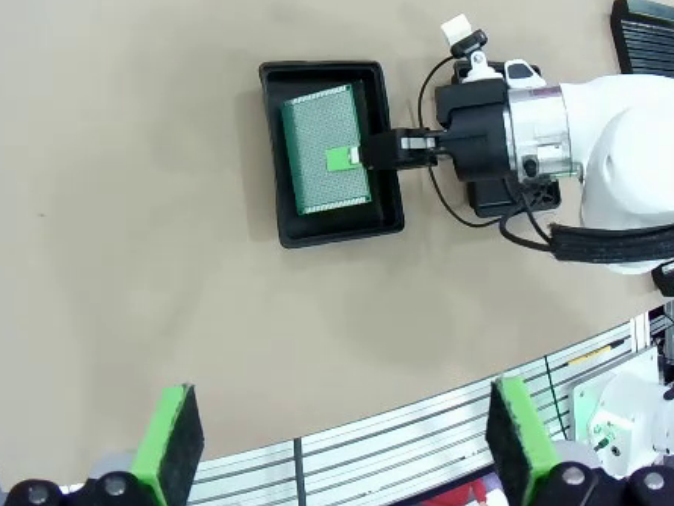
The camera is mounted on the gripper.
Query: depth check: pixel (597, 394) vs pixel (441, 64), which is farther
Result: pixel (597, 394)
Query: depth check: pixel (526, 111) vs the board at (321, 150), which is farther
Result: the board at (321, 150)
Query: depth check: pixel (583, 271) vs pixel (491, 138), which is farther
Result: pixel (583, 271)
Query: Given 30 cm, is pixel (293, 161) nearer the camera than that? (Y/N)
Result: N
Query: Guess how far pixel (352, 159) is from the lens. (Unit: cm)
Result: roughly 52 cm
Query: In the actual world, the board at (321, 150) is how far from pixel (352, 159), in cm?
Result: roughly 4 cm
